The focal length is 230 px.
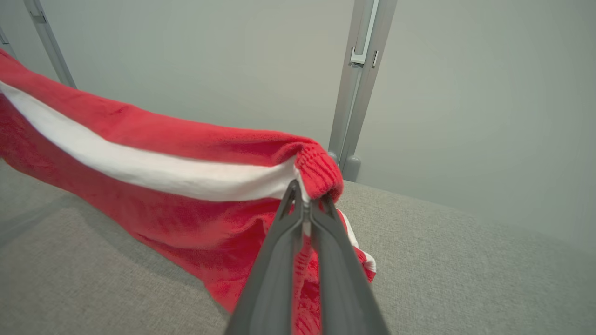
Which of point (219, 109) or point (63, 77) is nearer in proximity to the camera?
point (219, 109)

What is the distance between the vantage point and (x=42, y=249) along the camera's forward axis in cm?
20.2

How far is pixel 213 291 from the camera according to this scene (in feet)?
0.60

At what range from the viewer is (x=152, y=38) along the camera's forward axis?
1.979 feet

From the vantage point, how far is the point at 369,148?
59.6 cm

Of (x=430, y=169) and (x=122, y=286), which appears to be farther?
(x=430, y=169)

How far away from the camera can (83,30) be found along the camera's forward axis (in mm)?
655

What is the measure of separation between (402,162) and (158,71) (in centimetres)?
72.6

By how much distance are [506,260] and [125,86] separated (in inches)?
39.41

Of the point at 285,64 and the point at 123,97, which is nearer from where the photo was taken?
the point at 285,64

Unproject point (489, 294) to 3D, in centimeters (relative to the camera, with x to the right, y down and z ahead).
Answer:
(18.6, 12.5, 21.5)

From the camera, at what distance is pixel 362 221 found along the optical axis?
10.88 inches

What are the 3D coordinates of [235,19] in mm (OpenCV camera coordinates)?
(-141, -333, 513)

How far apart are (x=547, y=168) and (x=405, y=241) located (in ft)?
1.61

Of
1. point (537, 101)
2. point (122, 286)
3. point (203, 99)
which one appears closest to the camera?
point (122, 286)

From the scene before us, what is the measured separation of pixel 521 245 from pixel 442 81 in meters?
0.33

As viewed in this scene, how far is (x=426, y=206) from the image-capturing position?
0.32 m

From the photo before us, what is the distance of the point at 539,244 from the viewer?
284 mm

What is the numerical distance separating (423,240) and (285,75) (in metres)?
0.45

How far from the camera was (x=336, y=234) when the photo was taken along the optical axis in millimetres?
73

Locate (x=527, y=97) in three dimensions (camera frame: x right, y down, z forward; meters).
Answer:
(0.447, -0.134, 0.427)

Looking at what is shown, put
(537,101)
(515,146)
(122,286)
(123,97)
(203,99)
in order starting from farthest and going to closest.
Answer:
(123,97) > (203,99) > (515,146) > (537,101) > (122,286)

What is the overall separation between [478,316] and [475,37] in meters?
0.46
